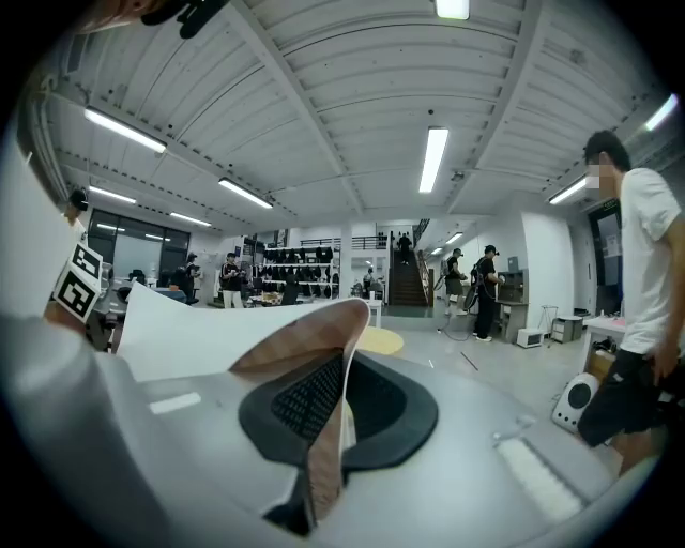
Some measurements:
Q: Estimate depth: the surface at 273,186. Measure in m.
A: Roughly 2.826 meters
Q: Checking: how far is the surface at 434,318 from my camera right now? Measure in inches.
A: Roughly 128.2 inches
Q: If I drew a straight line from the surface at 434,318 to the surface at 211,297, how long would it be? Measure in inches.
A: Roughly 273.2 inches
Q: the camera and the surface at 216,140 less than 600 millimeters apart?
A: No
